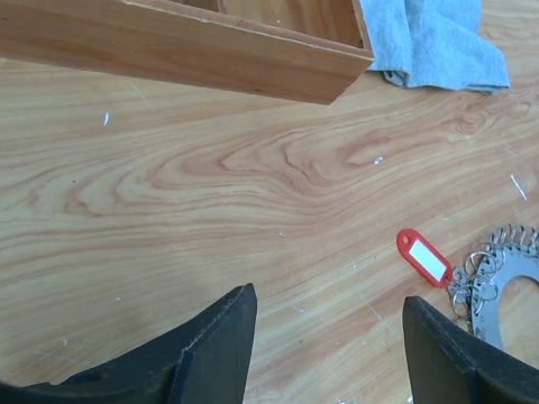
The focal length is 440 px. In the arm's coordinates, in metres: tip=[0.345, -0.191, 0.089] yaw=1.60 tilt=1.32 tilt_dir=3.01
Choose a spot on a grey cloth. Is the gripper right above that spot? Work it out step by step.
Grey cloth: pixel (423, 17)
Where the gripper would land: (245, 337)
Error right in the picture: about 0.103 m
Error up in the picture: about 0.247 m
Picture right, in the arm's axes = (cos(yaw), sin(yaw)) = (cos(1.60), sin(1.60)) = (-0.029, 1.000)
Picture up, in the arm's axes = (-sin(yaw), cos(yaw)) = (-1.000, -0.029)
Move = error right * picture right + error up * picture up = 0.103 * (-0.029, 1.000) + 0.247 * (-1.000, -0.029) = (-0.250, 0.096) m
Target = tip + move = (0.345, -0.191) + (-0.250, 0.096) = (0.095, -0.095) m
Distance to move = sqrt((-0.250)^2 + 0.096^2) = 0.268 m
Lined up (within 0.02 m)? 0.268 >= 0.02, so no
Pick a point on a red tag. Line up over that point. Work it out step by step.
Red tag: pixel (413, 245)
Where the gripper would land: (245, 337)
Error right in the picture: about 0.108 m
Error up in the picture: about 0.074 m
Picture right, in the arm's axes = (cos(yaw), sin(yaw)) = (cos(1.60), sin(1.60)) = (-0.029, 1.000)
Picture up, in the arm's axes = (-sin(yaw), cos(yaw)) = (-1.000, -0.029)
Move = error right * picture right + error up * picture up = 0.108 * (-0.029, 1.000) + 0.074 * (-1.000, -0.029) = (-0.077, 0.106) m
Target = tip + move = (0.345, -0.191) + (-0.077, 0.106) = (0.268, -0.085) m
Distance to move = sqrt((-0.077)^2 + 0.106^2) = 0.131 m
Lined up before the move (within 0.02 m)? 0.131 >= 0.02, so no
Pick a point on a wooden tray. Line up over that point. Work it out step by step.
Wooden tray: pixel (283, 35)
Where the gripper would land: (245, 337)
Error right in the picture: about -0.015 m, ignoring height (the point only appears right of the landing spot because of the viewpoint)
Error up in the picture: about 0.137 m
Picture right, in the arm's axes = (cos(yaw), sin(yaw)) = (cos(1.60), sin(1.60)) = (-0.029, 1.000)
Picture up, in the arm's axes = (-sin(yaw), cos(yaw)) = (-1.000, -0.029)
Move = error right * picture right + error up * picture up = -0.015 * (-0.029, 1.000) + 0.137 * (-1.000, -0.029) = (-0.137, -0.019) m
Target = tip + move = (0.345, -0.191) + (-0.137, -0.019) = (0.208, -0.210) m
Distance to move = sqrt((-0.137)^2 + (-0.019)^2) = 0.138 m
Lined up before the move (within 0.02 m)? 0.138 >= 0.02, so no
